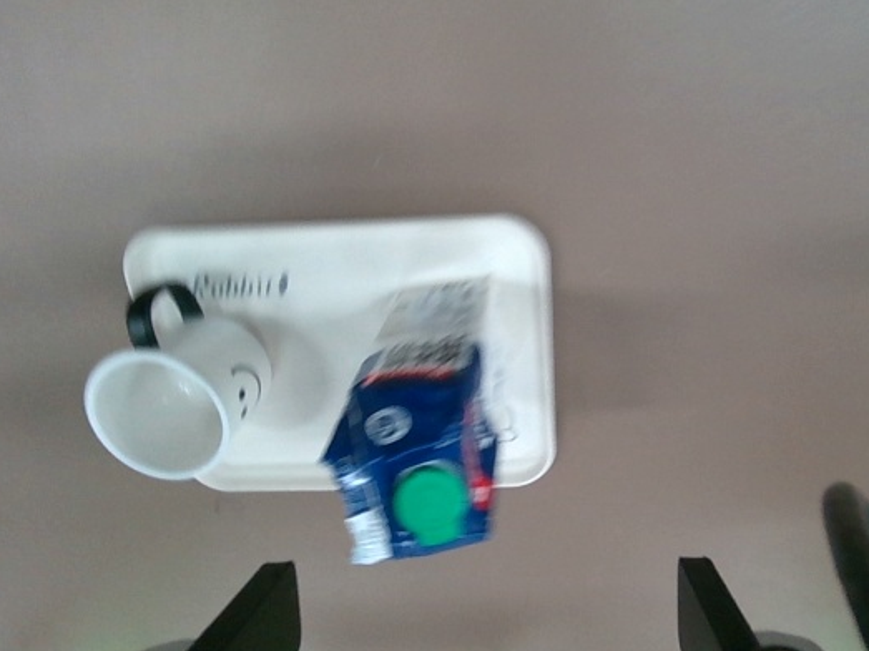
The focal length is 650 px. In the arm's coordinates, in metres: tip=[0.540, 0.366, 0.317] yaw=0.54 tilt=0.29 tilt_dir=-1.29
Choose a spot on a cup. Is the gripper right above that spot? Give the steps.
Cup: pixel (166, 406)
Spot straight below the gripper: (543, 251)
Offset right in the picture ≈ -0.262 m
Offset up in the picture ≈ -0.099 m
Picture right, in the arm's axes = (cos(yaw), sin(yaw)) = (cos(0.54), sin(0.54)) = (0.858, 0.514)
Picture up, in the arm's axes = (-sin(yaw), cos(yaw)) = (-0.514, 0.858)
Move = offset right × picture right + offset up × picture up = -0.262 × (0.858, 0.514) + (-0.099) × (-0.514, 0.858) = (-0.174, -0.220) m
Target = tip + move = (0.540, 0.366) + (-0.174, -0.220) = (0.366, 0.146) m
Distance to move = √((-0.174)² + (-0.220)²) = 0.280 m
Lined up (within 0.02 m)? 0.280 ≥ 0.02, so no
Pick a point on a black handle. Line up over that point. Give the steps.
Black handle: pixel (140, 308)
Spot straight below the gripper: (543, 251)
Offset right in the picture ≈ -0.281 m
Offset up in the picture ≈ -0.035 m
Picture right, in the arm's axes = (cos(yaw), sin(yaw)) = (cos(0.54), sin(0.54)) = (0.858, 0.514)
Picture up, in the arm's axes = (-sin(yaw), cos(yaw)) = (-0.514, 0.858)
Move = offset right × picture right + offset up × picture up = -0.281 × (0.858, 0.514) + (-0.035) × (-0.514, 0.858) = (-0.223, -0.174) m
Target = tip + move = (0.540, 0.366) + (-0.223, -0.174) = (0.317, 0.192) m
Distance to move = √((-0.223)² + (-0.174)²) = 0.283 m
Already lined up (within 0.02 m)? 0.283 ≥ 0.02, so no
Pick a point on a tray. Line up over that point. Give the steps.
Tray: pixel (314, 286)
Spot straight below the gripper: (543, 251)
Offset right in the picture ≈ -0.168 m
Offset up in the picture ≈ -0.030 m
Picture right, in the arm's axes = (cos(yaw), sin(yaw)) = (cos(0.54), sin(0.54)) = (0.858, 0.514)
Picture up, in the arm's axes = (-sin(yaw), cos(yaw)) = (-0.514, 0.858)
Move = offset right × picture right + offset up × picture up = -0.168 × (0.858, 0.514) + (-0.030) × (-0.514, 0.858) = (-0.129, -0.112) m
Target = tip + move = (0.540, 0.366) + (-0.129, -0.112) = (0.411, 0.254) m
Distance to move = √((-0.129)² + (-0.112)²) = 0.171 m
Already lined up (within 0.02 m)? 0.171 ≥ 0.02, so no
